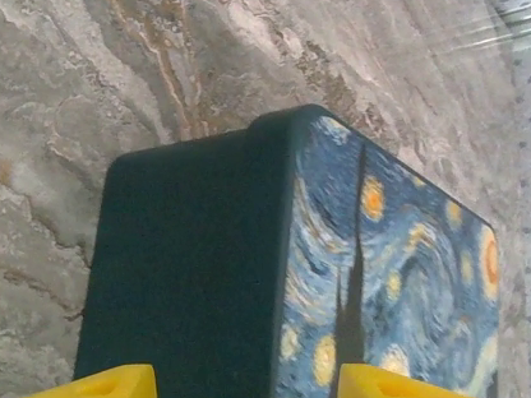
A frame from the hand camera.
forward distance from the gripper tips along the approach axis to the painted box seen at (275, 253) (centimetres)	2.6
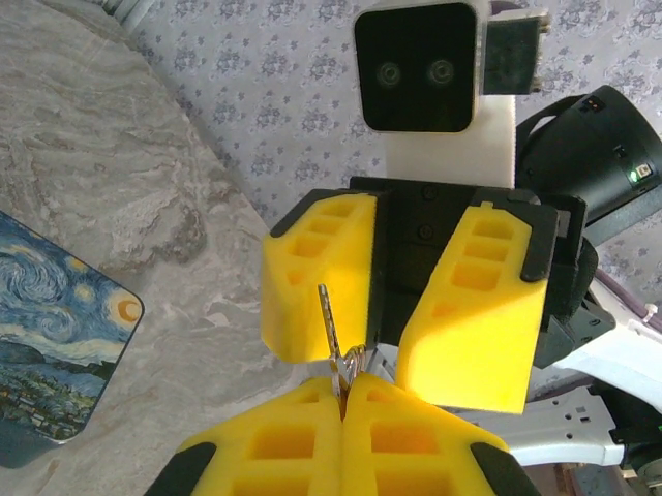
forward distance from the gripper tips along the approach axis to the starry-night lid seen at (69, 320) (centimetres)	17.5
